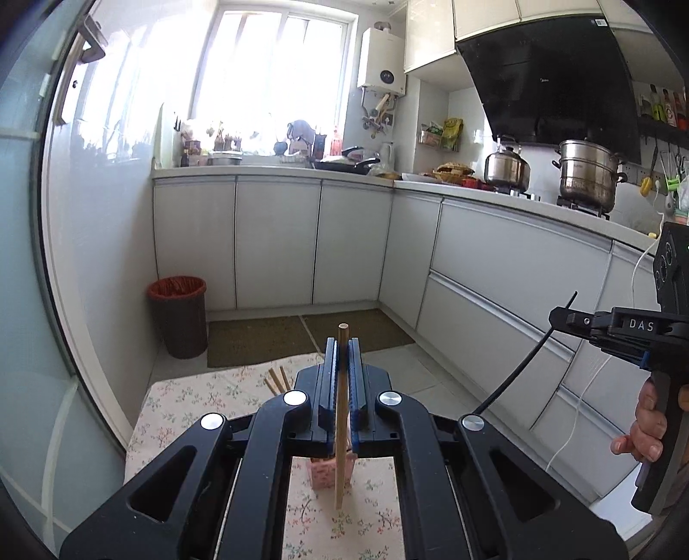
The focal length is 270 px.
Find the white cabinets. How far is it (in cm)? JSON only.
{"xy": [276, 241], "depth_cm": 120.8}
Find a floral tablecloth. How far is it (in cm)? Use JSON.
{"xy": [194, 405], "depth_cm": 46.2}
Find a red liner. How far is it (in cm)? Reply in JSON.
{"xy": [177, 288], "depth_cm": 101.3}
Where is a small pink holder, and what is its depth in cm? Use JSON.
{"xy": [322, 473], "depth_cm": 32.1}
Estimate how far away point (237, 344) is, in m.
1.110
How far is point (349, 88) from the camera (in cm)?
151.2
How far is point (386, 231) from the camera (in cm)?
141.2
